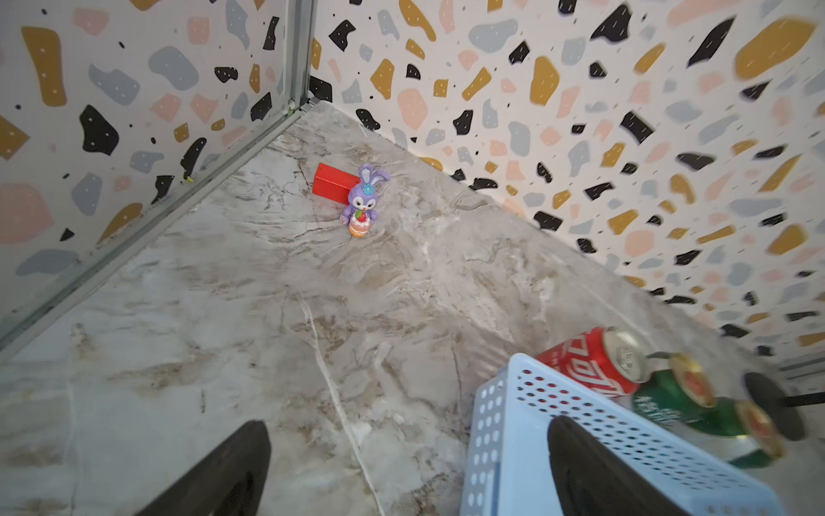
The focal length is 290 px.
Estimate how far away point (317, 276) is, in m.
0.322
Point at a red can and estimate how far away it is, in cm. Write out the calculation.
Pixel: (603, 359)
Edges: (583, 384), (614, 328)
Span in the image = √((614 − 583)² + (384 − 328)²) = 64 px
Actual span ≈ 6.1 cm
Depth = focal length × actual span / span in the image = 290 × 6.1 / 64 = 27.6 cm
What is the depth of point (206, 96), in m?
0.369
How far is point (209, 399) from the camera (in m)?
0.232
